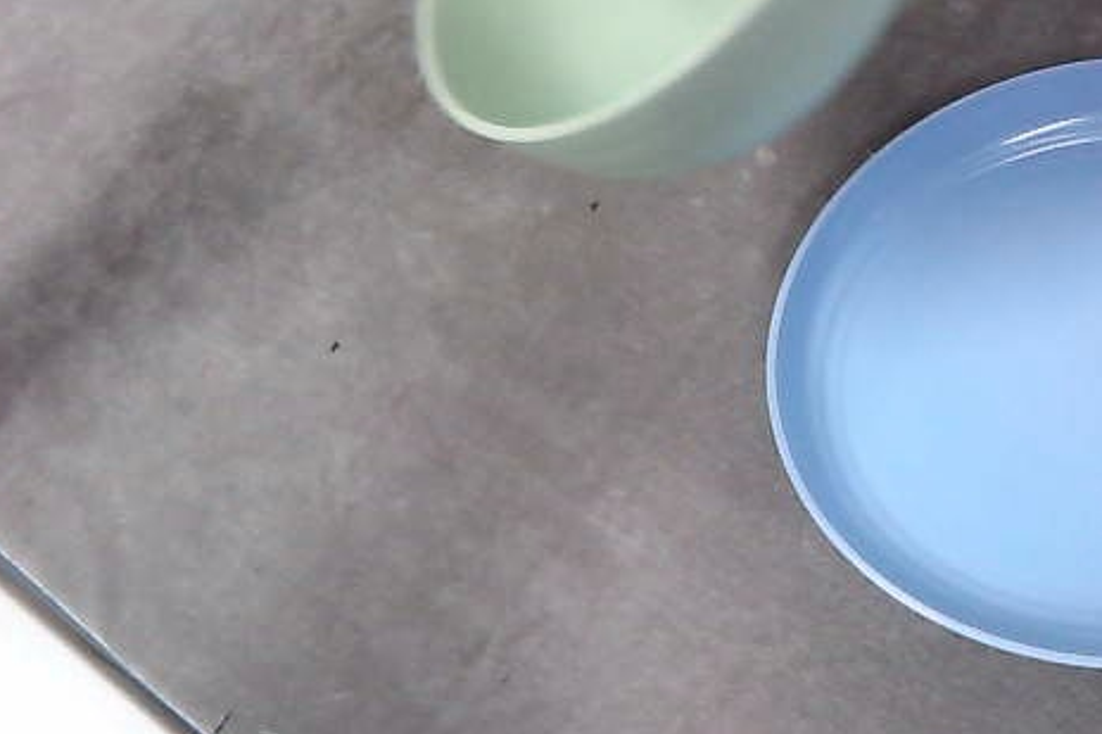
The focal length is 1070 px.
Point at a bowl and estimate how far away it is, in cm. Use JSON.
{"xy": [640, 53], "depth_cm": 35.2}
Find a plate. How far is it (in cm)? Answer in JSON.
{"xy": [1081, 362], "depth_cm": 34.3}
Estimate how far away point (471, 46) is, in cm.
32.1
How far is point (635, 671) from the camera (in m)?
0.36
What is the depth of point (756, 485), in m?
0.37
